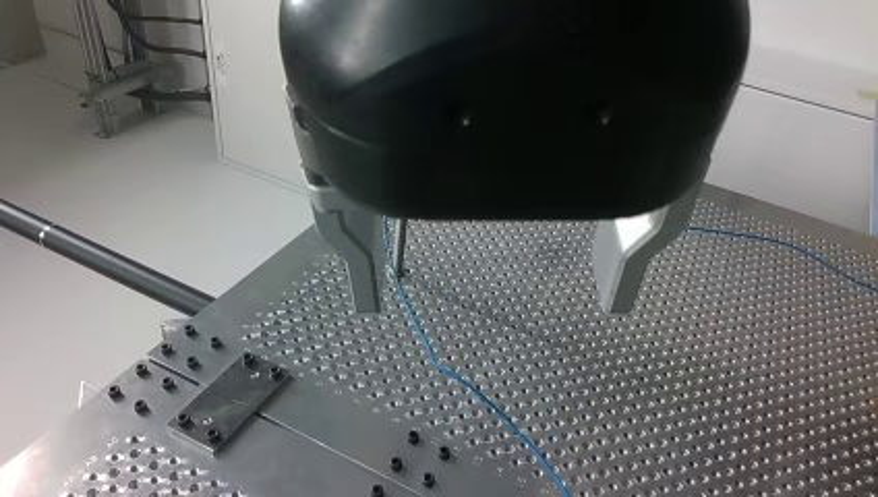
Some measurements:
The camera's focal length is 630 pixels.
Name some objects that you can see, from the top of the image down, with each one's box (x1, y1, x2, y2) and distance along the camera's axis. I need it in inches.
black pole: [0, 201, 213, 315]; 28.7 in
metal rod: [393, 217, 408, 277]; 26.9 in

